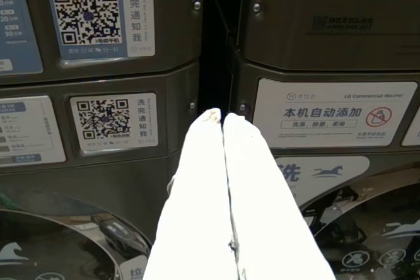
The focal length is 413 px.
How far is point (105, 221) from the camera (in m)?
0.66
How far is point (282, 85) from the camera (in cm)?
49.9
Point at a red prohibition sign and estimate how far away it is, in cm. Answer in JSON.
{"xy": [379, 118], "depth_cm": 54.0}
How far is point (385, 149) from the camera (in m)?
0.58
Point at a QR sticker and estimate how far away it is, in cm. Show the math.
Location: (114, 121)
Opposite edges: (75, 126), (156, 121)
Span in pixels = √((156 - 75)² + (126 - 121)²) = 81 px
Actual span ≈ 10.1 cm
Depth = focal length · actual span / span in pixels = 413 · 10.1 / 81 = 51.5 cm
